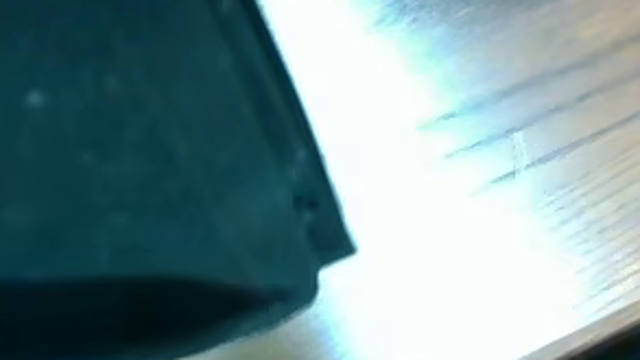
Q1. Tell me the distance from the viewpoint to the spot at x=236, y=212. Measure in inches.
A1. 7.2

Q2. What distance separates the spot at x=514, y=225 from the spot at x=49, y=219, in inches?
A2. 5.3

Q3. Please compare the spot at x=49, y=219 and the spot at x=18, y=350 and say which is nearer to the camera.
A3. spot at x=49, y=219

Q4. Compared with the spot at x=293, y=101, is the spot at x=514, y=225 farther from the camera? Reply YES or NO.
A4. YES.

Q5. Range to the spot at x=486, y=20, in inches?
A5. 6.5

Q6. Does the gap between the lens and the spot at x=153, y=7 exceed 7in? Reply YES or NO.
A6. NO.

